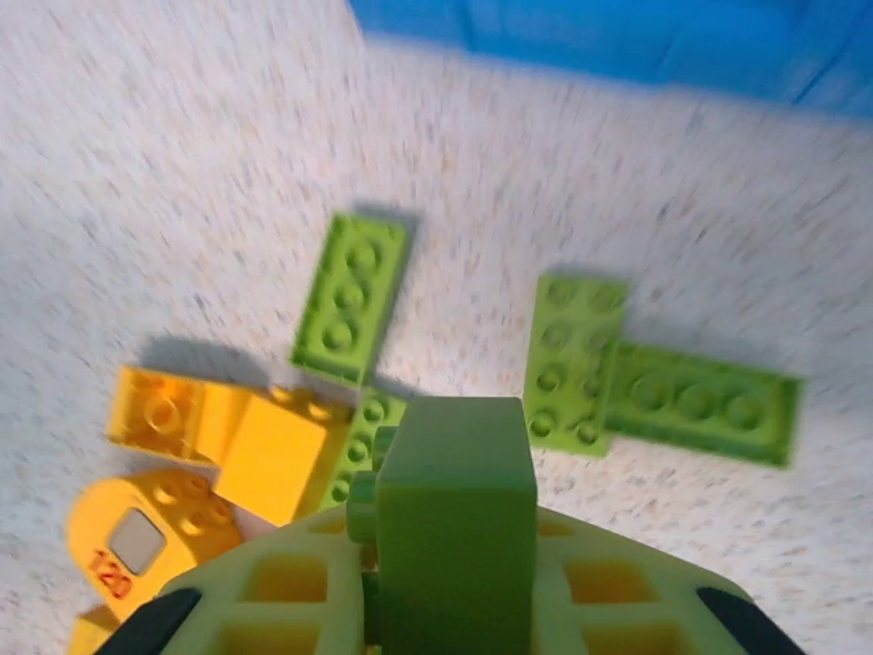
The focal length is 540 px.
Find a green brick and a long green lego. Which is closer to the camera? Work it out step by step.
Green brick: pixel (671, 396), depth ≈ 17.7 cm
Long green lego: pixel (352, 292), depth ≈ 21.1 cm
Compare the depths: 17.7 < 21.1
Closer to the camera: green brick
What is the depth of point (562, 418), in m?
0.191
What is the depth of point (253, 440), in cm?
18.9
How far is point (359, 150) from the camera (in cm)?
22.7
